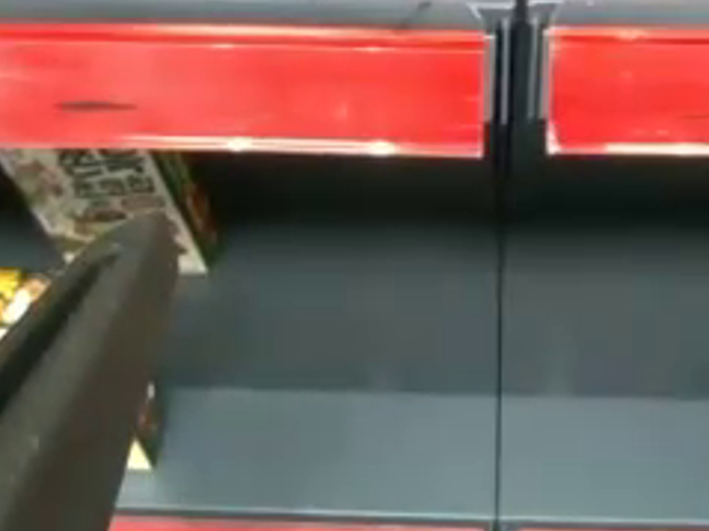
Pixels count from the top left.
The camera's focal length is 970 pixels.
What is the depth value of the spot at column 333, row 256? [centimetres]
72
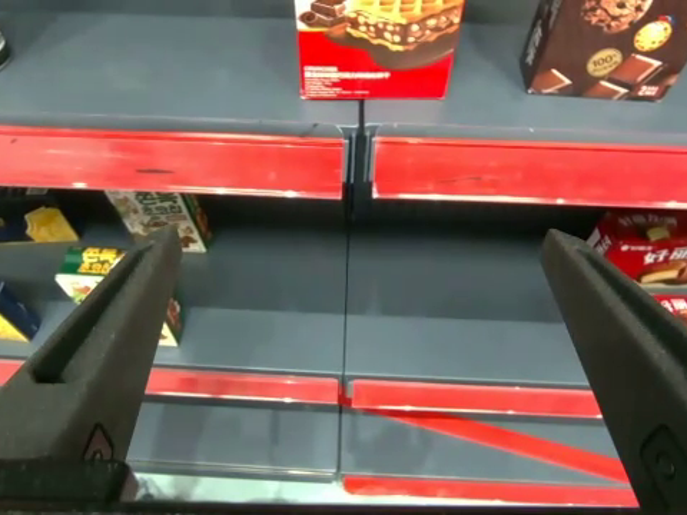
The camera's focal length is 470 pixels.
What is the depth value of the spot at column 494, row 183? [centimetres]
34
